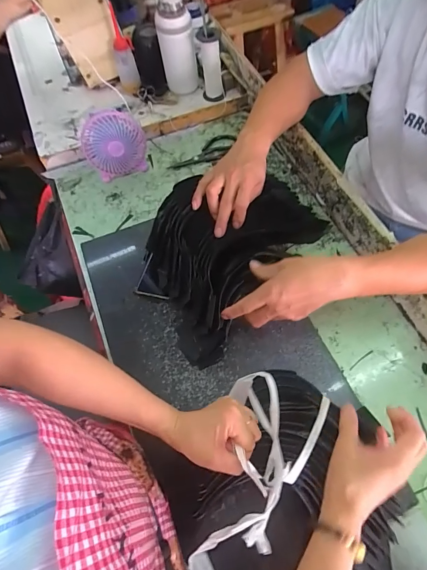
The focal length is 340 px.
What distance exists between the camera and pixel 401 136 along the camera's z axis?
0.69 meters

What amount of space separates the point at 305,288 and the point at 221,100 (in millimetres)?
678

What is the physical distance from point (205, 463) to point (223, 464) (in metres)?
0.02

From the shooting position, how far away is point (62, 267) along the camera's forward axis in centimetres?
88.6

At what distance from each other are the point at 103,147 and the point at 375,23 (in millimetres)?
590

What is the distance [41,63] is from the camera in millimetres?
1054

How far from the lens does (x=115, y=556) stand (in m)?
0.23

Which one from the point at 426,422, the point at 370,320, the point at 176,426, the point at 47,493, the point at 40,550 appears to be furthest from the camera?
the point at 370,320

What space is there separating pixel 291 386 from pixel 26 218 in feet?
5.75

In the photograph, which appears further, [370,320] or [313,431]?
[370,320]

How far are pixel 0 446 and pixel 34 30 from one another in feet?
4.32

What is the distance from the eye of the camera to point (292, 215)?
23.00 inches

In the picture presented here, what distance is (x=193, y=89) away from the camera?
94.8cm

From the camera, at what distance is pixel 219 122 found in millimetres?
911

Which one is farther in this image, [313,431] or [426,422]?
[426,422]

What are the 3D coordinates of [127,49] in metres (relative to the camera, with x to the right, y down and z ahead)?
(-0.206, -0.573, 0.878)

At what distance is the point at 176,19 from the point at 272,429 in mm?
872

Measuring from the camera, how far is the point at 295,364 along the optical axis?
1.812 feet

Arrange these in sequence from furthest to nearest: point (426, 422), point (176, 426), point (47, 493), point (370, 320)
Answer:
point (370, 320), point (426, 422), point (176, 426), point (47, 493)

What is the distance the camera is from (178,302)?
62.7cm

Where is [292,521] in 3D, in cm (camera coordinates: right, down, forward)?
(10.9, 32.2, 44.8)

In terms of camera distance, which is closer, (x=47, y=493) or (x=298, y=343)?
(x=47, y=493)

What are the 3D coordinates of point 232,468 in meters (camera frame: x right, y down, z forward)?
(0.022, 0.201, 0.369)
